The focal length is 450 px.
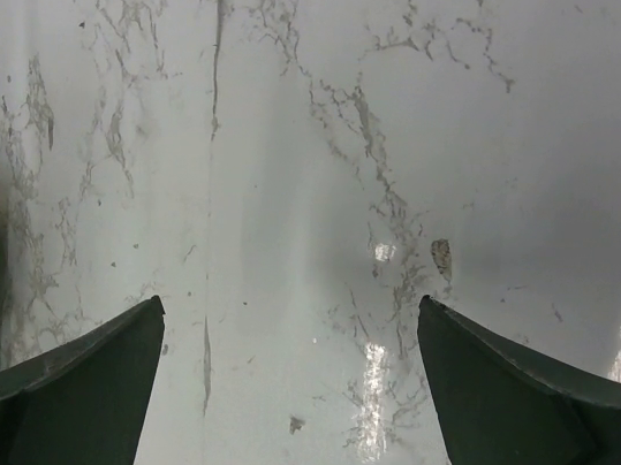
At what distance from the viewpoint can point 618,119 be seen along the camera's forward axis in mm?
140

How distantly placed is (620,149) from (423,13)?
0.264ft

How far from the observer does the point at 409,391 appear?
174mm

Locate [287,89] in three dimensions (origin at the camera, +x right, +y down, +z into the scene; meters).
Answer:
(-0.010, -0.061, 0.195)

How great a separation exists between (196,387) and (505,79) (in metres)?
0.196

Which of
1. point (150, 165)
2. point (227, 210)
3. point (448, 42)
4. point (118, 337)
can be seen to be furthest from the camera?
point (150, 165)

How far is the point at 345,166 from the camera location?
0.184m

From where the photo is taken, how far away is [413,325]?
0.173 metres

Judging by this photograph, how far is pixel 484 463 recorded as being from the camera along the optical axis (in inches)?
3.85

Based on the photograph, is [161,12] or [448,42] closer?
[448,42]

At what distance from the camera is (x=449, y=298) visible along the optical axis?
0.544 ft

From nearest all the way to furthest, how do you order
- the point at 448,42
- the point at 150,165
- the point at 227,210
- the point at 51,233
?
1. the point at 448,42
2. the point at 227,210
3. the point at 150,165
4. the point at 51,233

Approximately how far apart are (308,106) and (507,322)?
4.50 inches

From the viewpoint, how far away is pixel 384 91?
17.5 cm

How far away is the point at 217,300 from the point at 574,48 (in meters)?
0.174

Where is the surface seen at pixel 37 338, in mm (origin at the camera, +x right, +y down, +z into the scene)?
(-188, 73, 300)

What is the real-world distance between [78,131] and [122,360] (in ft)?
0.663

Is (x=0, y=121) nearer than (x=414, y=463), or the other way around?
(x=414, y=463)

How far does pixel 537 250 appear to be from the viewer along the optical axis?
151 mm

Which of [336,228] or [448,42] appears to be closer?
[448,42]

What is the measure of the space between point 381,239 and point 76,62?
21.5 cm

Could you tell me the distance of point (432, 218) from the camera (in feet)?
0.551

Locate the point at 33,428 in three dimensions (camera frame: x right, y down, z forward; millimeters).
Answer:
(-47, 33, 73)
